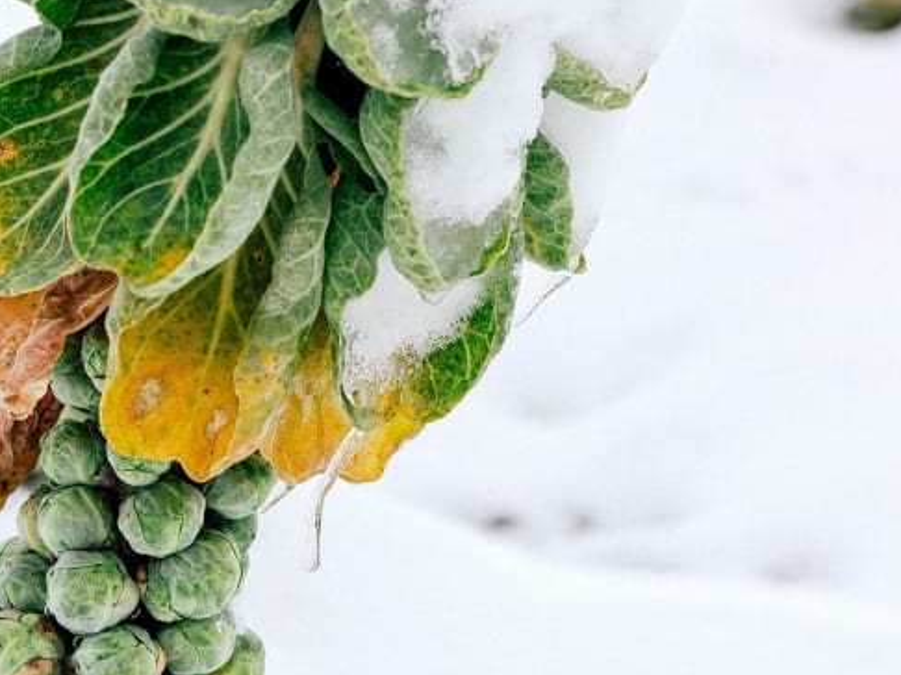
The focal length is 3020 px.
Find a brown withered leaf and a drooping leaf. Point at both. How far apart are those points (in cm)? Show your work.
Brown withered leaf: pixel (32, 332), depth ~ 111.9 cm
Drooping leaf: pixel (193, 353), depth ~ 108.1 cm
Offset in the image plane ~ 6.0 cm
Depth offset = 111.9 - 108.1 = 3.8 cm
Distance = sqrt(offset in the image plane**2 + depth offset**2) = sqrt(6.0**2 + 3.8**2) = 7.1 cm
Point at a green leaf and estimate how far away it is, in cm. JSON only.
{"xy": [13, 152], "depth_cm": 109.5}
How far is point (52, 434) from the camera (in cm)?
114.0
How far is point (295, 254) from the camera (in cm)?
106.2
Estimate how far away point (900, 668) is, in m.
1.60
